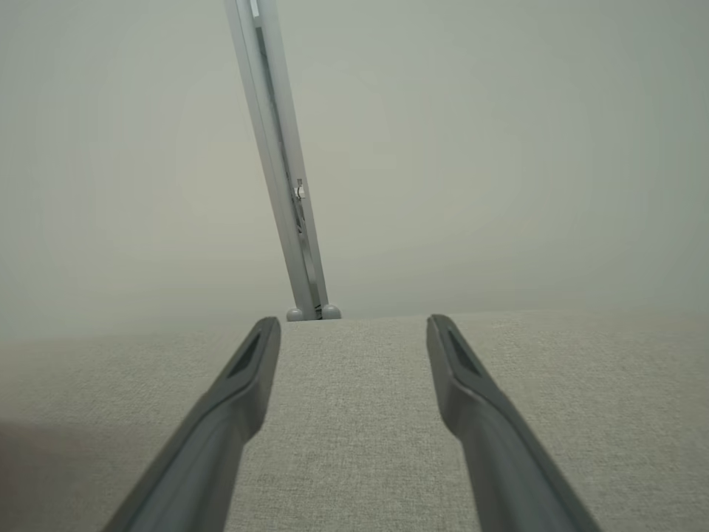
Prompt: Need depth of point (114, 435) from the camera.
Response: Measured from the camera, point (114, 435) is 29.7 centimeters away.

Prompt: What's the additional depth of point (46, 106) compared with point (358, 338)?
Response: From the camera, point (46, 106) is more distant than point (358, 338) by 26.8 centimeters.

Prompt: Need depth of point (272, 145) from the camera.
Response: From the look of it, point (272, 145) is 66.5 centimeters from the camera.

